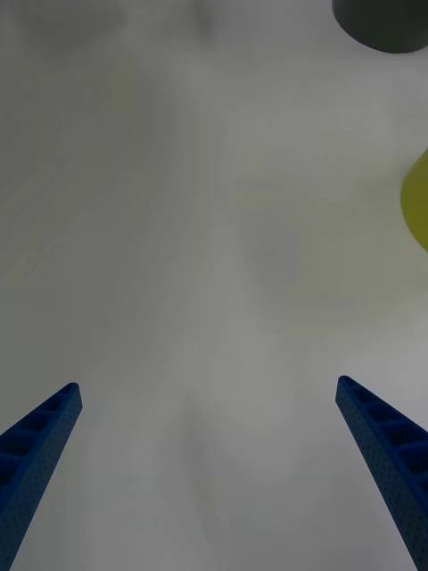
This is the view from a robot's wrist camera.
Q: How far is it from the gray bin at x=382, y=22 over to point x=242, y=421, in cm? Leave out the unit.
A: 50.8
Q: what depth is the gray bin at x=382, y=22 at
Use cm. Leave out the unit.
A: 43.8
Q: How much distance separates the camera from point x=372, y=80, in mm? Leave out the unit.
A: 452
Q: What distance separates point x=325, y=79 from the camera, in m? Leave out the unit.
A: 0.444
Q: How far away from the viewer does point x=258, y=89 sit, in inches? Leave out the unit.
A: 16.6
